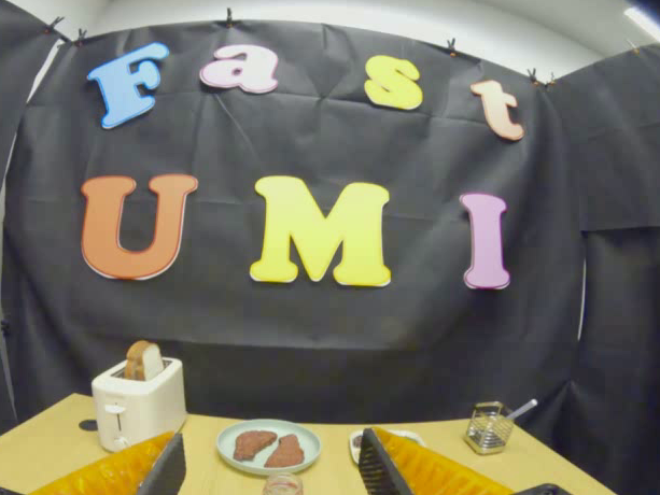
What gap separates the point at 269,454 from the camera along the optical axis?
504 mm

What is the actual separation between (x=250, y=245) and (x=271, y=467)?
0.546 meters

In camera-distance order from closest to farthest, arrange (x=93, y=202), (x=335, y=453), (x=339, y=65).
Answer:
(x=335, y=453), (x=93, y=202), (x=339, y=65)

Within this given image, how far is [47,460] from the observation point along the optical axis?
33.0cm

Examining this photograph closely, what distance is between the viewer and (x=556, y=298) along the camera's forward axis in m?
0.951

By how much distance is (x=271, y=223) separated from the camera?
0.826 meters

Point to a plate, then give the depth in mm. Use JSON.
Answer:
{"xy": [230, 438], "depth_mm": 544}

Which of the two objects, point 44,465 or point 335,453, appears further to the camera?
point 335,453

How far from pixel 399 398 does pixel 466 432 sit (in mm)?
220

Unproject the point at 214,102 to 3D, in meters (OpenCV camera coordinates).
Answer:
(-0.288, -0.465, 0.854)

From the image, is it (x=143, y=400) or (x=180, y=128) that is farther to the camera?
(x=180, y=128)

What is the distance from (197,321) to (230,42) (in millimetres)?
959

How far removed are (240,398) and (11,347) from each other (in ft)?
2.201

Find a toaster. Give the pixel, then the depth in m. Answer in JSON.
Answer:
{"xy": [138, 401], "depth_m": 0.433}

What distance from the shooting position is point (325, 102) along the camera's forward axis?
91.0 cm

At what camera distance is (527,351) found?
90.9 centimetres

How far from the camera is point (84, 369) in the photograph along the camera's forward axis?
0.667m

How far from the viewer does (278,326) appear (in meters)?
0.782

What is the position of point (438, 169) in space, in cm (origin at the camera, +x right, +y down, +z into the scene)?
(30.5, -25.5, 93.7)
